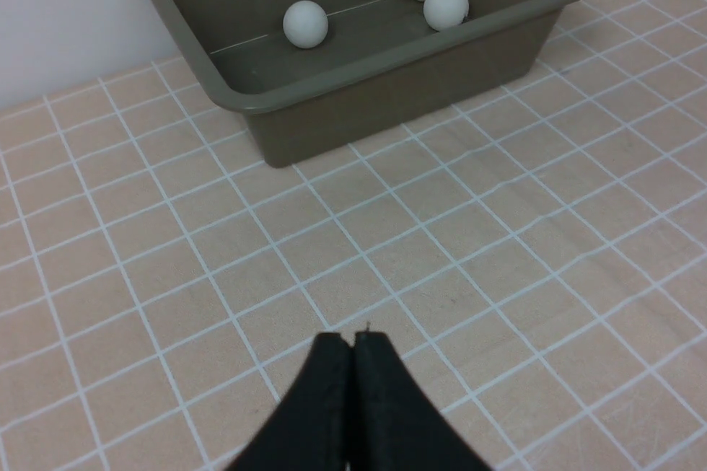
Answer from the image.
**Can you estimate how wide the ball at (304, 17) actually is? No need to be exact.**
About 4 cm, judging by the image.

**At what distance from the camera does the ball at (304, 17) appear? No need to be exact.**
Roughly 55 cm.

